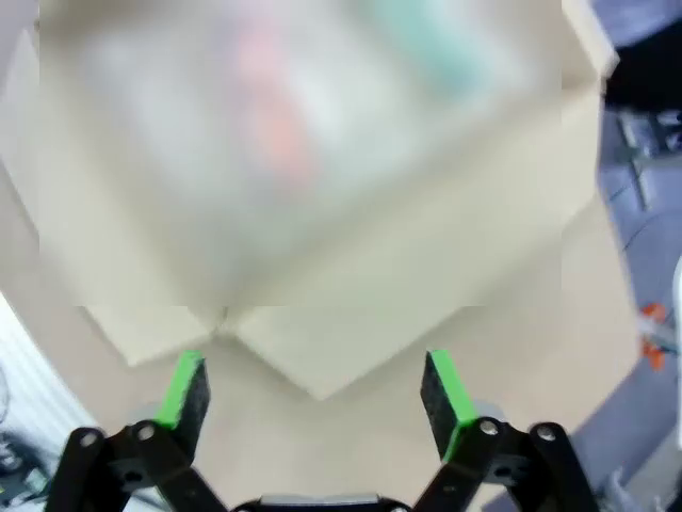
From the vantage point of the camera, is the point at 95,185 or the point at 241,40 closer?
the point at 95,185

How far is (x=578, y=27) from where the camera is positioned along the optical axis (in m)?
0.236

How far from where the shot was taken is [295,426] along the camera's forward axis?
0.339 m

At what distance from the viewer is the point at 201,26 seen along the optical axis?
0.254 metres

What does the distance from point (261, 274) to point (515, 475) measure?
0.241 m

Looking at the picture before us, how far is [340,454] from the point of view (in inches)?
13.94

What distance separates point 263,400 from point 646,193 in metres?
1.878

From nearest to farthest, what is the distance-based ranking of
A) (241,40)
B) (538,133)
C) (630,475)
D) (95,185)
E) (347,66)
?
(95,185) < (538,133) < (241,40) < (347,66) < (630,475)

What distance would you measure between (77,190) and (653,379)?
2.666 metres

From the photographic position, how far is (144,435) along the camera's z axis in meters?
0.090

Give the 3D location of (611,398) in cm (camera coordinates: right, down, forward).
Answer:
(144.7, 72.3, 162.8)

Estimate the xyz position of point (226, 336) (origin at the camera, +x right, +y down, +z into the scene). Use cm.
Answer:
(-9.7, 6.2, 31.4)

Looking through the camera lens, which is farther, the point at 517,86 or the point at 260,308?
the point at 517,86

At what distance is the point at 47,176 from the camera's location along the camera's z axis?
0.638 ft

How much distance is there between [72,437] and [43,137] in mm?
193

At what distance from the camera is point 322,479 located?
0.355 meters

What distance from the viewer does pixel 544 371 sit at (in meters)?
0.389

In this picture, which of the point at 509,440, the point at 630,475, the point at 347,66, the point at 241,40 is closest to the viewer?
the point at 509,440

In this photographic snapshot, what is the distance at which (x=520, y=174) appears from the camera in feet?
0.840

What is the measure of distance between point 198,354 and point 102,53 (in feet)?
0.829

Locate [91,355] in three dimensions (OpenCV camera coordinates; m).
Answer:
(-0.227, 0.084, 0.293)

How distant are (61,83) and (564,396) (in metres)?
0.576
